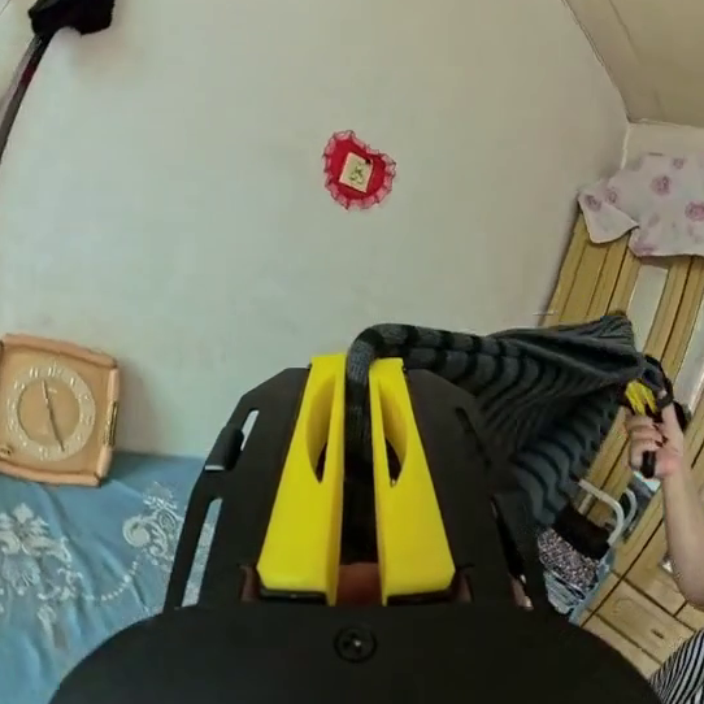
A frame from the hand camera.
Give the depth of pixel 253,292 relative to the camera.
Options: 1.2 m | 6.9 m | 3.9 m | 2.2 m
1.2 m
If I'm looking through this camera, how far away is pixel 442,300?
Options: 0.8 m | 1.7 m | 3.5 m
1.7 m
Pixel 540,161 — depth?
Options: 1.7 m | 3.4 m
1.7 m
How much depth separates pixel 395,666 from pixel 156,170?
Options: 0.9 m | 1.7 m | 0.2 m | 0.4 m
0.9 m
